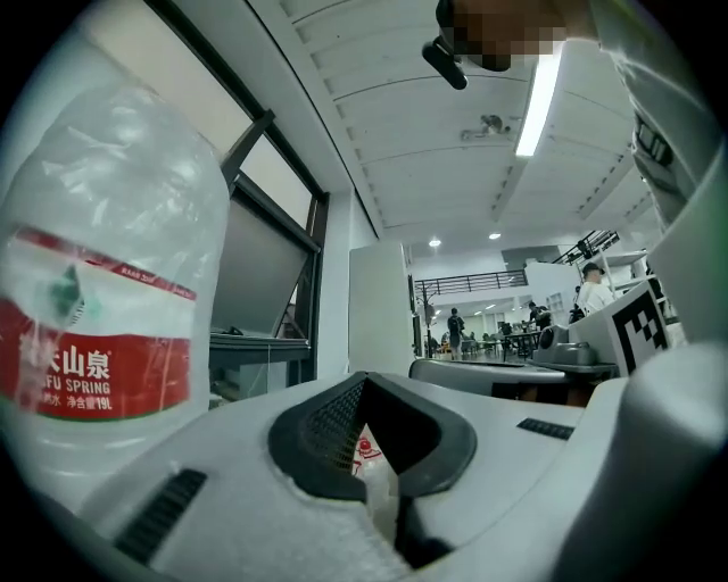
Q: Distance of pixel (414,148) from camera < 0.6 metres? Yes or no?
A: No.
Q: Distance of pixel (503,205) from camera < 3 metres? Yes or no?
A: Yes.
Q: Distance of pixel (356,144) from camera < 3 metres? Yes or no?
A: Yes.
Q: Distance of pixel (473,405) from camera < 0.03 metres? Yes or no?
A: No.
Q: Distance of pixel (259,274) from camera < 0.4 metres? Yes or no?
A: No.
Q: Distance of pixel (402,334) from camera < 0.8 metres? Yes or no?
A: No.
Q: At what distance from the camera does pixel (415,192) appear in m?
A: 2.05
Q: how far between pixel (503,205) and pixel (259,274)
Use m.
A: 2.98
